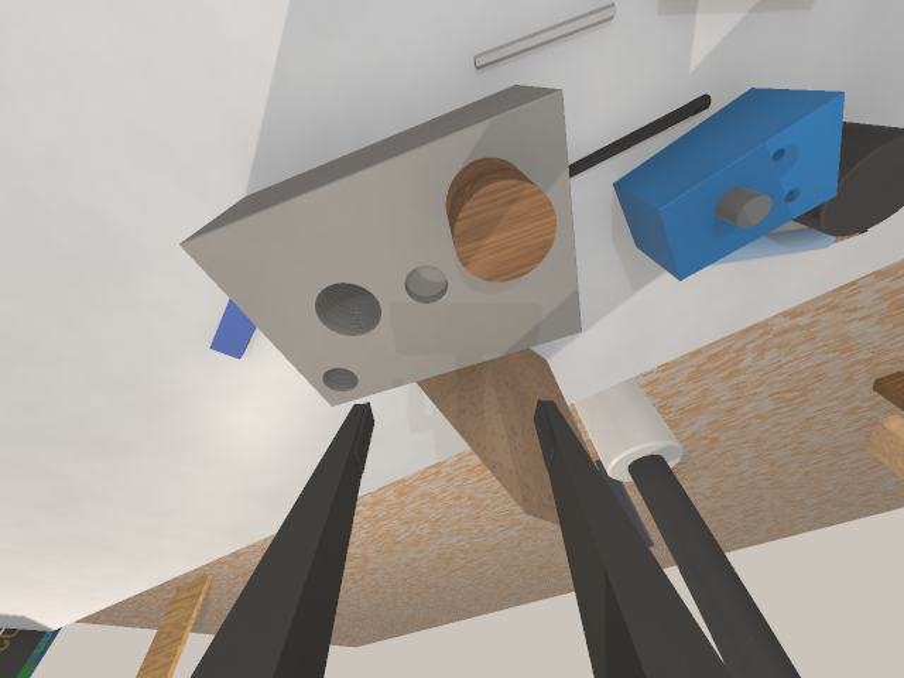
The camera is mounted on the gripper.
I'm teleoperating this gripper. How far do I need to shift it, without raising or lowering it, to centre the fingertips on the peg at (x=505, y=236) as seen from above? Around 61 millimeters
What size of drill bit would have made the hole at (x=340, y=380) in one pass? Around 20 millimeters
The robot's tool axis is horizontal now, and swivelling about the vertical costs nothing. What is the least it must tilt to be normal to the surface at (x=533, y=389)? Around 0°
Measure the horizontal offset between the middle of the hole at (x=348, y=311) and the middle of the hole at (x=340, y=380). Around 50 millimeters
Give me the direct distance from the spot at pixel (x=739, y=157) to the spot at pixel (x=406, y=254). Around 157 millimeters
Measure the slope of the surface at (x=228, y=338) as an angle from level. Around 0°
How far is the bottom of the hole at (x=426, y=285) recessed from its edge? Around 7 millimeters
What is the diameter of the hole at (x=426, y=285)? Around 20 millimeters
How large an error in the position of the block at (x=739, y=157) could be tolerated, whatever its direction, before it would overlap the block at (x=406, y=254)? Around 48 millimeters
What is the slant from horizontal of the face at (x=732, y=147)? Around 90°
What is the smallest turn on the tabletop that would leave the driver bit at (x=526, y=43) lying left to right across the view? Around 16°
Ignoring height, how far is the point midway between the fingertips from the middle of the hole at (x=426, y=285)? Around 23 millimeters
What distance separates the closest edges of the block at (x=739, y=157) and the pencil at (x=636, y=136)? Around 7 millimeters
